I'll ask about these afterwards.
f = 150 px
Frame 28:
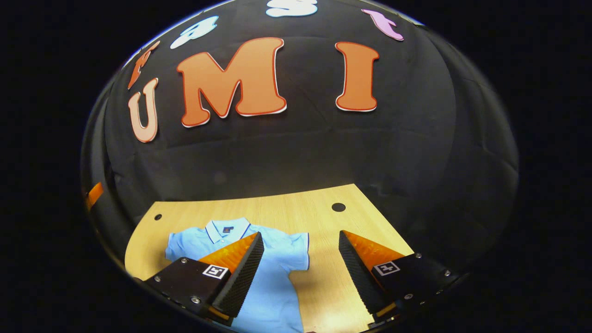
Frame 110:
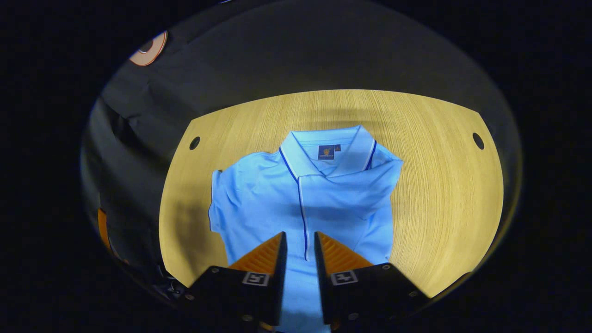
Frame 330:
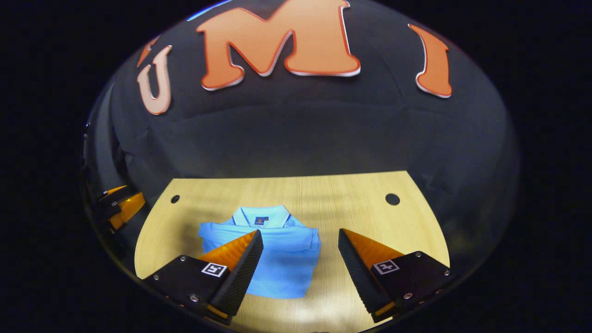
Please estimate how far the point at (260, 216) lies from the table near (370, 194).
36.7 centimeters.
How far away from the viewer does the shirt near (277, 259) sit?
28.8 centimeters.
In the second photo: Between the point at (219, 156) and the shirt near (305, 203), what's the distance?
25.8 centimeters.
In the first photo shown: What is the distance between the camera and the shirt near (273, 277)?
27.2 centimeters.
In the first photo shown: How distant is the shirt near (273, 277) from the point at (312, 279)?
9.9 centimeters.
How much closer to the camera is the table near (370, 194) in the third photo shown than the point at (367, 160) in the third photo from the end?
12.5 centimeters.
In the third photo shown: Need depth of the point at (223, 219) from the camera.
40.2 centimeters.
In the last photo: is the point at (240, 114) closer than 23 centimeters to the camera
No.
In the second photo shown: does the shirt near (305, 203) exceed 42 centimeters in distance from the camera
No.
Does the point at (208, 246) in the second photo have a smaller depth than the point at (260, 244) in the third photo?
No.
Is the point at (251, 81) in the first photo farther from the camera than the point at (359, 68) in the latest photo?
Yes.
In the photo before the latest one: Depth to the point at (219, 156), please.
33.9 centimeters.
